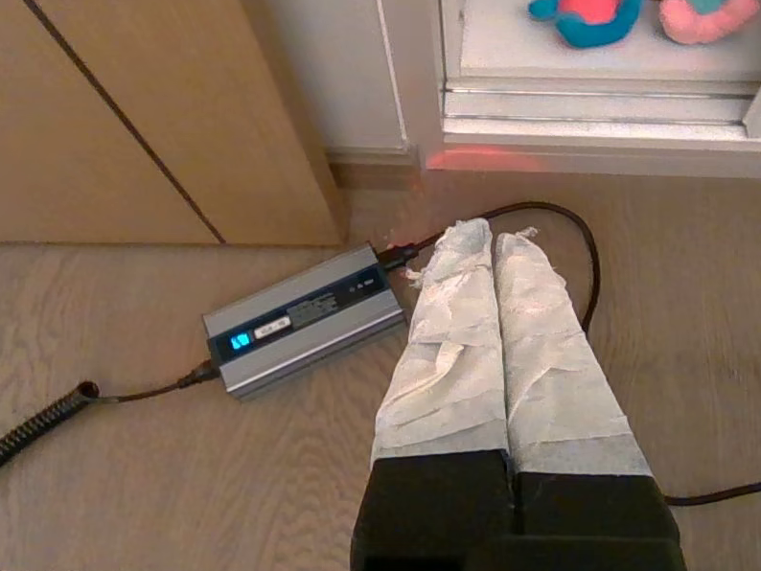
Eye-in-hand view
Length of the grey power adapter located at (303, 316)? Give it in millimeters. I'd guess 226 mm.
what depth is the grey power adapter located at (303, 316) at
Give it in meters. Its depth is about 0.751 m.
